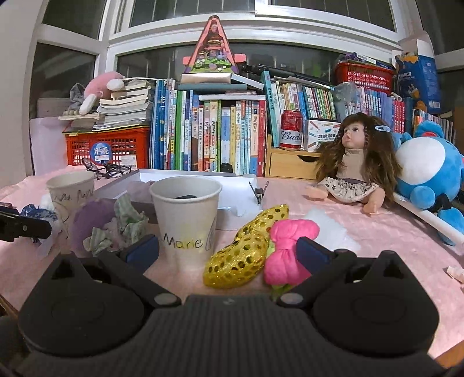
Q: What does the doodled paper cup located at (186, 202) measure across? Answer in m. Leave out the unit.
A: 0.060
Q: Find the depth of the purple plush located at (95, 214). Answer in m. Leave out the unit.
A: 0.213
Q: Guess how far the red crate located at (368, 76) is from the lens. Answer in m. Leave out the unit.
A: 0.551
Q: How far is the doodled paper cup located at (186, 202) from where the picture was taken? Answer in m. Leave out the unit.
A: 0.188
